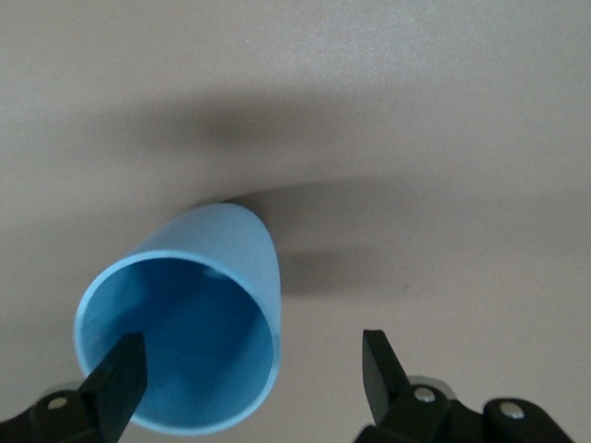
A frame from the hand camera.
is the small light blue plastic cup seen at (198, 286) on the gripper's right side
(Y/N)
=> N
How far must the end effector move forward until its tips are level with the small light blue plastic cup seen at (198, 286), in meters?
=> 0.094
